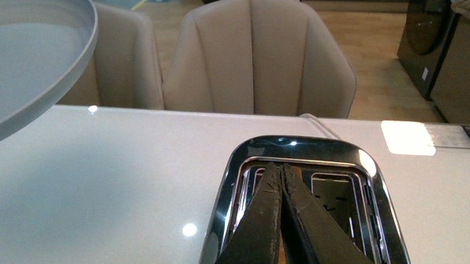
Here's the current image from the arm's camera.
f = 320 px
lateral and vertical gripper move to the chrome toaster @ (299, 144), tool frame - 3.9 centimetres right; 12.8 centimetres down
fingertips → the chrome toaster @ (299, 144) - 22.6 centimetres
